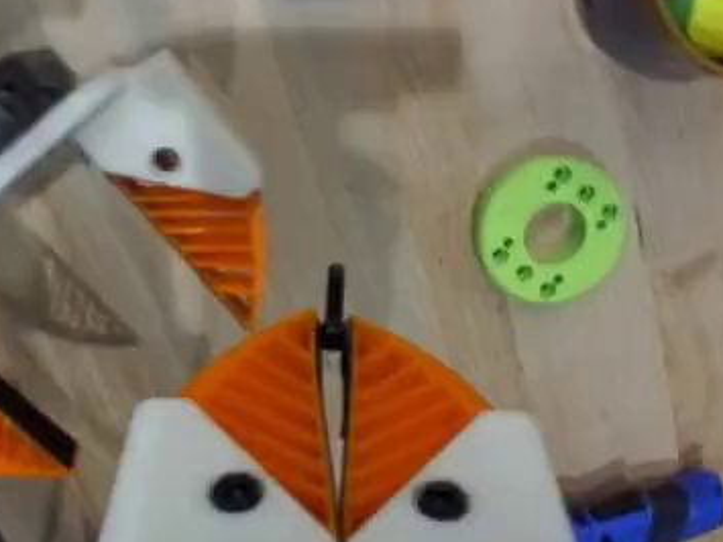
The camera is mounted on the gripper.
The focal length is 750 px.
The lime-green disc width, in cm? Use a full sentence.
Width-wise, the lime-green disc comes in at 8.9 centimeters.
